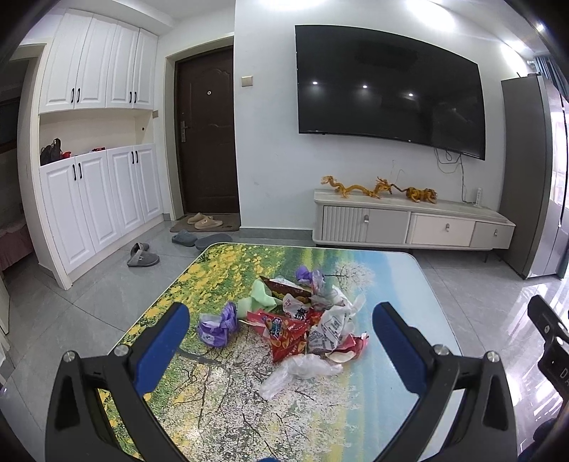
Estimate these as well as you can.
| the spot at (315, 423) z distance from camera | 0.186 m |
| depth of the spot at (194, 332) | 0.328 m |
| closer to viewer the spot at (230, 127) vs the red snack bag located at (285, 332) | The red snack bag located at (285, 332) |
| nearer the camera, the spot at (233, 245) or the spot at (395, 172) | The spot at (233, 245) |
